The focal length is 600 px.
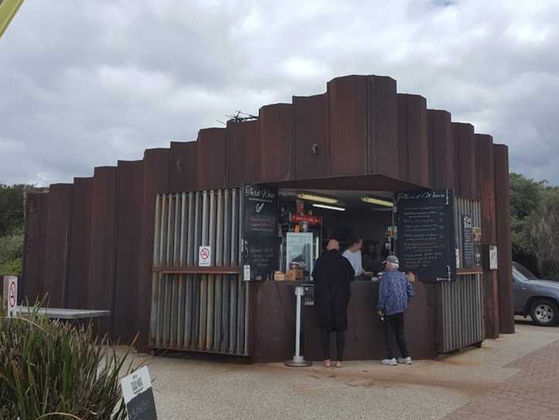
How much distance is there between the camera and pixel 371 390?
7224mm

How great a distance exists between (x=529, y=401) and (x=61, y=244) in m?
9.12

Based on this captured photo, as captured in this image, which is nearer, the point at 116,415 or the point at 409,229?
the point at 116,415

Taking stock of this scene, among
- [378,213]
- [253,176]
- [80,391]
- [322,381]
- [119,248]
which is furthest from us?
[378,213]

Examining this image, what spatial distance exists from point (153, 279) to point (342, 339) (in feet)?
10.9

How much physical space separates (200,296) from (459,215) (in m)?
4.58

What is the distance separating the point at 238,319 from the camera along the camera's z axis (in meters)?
9.00

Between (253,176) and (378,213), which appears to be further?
(378,213)

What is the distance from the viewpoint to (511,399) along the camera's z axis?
269 inches

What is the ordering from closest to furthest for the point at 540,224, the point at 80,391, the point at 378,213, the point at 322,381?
the point at 80,391, the point at 322,381, the point at 378,213, the point at 540,224

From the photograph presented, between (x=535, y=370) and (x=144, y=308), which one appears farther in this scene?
(x=144, y=308)

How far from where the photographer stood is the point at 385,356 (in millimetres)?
9337

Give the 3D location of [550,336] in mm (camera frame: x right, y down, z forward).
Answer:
(5812, 2695, 12901)

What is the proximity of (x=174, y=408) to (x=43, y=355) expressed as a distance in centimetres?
348

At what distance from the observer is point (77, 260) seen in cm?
1178

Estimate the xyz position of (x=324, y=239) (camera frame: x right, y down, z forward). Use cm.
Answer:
(96, 63, 1277)

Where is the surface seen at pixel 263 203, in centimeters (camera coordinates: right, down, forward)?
(-26, -10, 930)

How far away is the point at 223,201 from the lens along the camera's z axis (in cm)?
937

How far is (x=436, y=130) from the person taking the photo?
9801 millimetres

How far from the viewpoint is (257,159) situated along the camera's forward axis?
30.2ft

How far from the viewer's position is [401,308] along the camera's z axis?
28.9 feet

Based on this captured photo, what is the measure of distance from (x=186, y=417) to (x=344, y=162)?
407 centimetres

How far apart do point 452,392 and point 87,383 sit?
16.9ft
